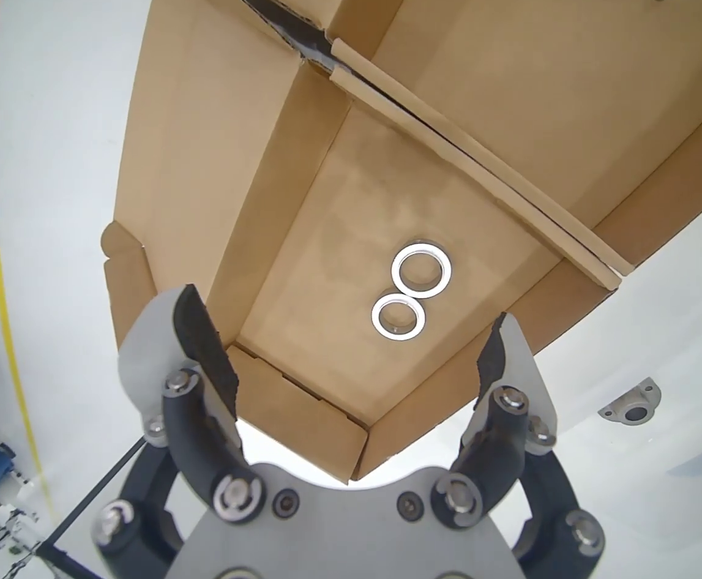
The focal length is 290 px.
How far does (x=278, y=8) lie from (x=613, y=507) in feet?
1.89

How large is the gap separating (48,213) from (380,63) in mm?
1804

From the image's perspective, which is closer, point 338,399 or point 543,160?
point 543,160

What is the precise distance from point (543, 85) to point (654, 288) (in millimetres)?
179

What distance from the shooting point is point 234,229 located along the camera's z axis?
0.22m

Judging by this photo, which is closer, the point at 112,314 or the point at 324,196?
the point at 324,196

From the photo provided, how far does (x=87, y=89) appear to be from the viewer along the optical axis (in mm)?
975

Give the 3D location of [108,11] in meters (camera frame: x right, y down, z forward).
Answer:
(-0.774, -0.893, 0.844)

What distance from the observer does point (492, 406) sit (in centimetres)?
8.0

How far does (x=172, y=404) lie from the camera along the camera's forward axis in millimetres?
70

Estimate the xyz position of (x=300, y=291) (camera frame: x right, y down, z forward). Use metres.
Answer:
(-0.051, 0.002, 0.300)

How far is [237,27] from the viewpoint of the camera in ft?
0.64

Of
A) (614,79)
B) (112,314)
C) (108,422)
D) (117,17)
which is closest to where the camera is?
(614,79)

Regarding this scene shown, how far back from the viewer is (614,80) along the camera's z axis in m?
0.17

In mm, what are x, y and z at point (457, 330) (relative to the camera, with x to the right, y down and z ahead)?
(101, 39, 276)

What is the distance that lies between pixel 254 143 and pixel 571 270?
23.9cm

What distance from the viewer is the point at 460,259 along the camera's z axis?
24.6 cm

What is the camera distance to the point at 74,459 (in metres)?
2.43

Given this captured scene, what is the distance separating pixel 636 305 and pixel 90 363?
8.009 ft

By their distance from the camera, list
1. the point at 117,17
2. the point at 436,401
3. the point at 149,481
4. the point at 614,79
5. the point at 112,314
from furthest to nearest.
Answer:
the point at 117,17 > the point at 112,314 > the point at 436,401 > the point at 614,79 > the point at 149,481

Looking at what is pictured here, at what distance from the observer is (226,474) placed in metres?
0.06

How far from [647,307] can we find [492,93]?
21.1cm

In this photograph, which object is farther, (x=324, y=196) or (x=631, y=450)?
(x=631, y=450)
